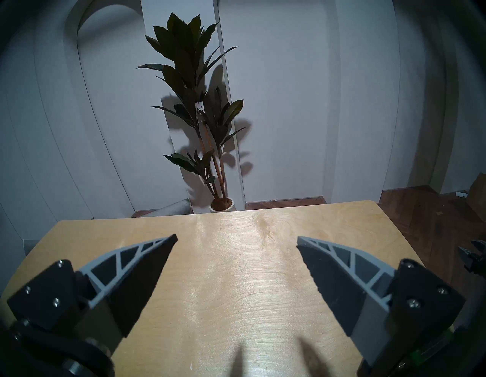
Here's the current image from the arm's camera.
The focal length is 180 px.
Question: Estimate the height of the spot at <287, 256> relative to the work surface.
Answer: Roughly 0 millimeters

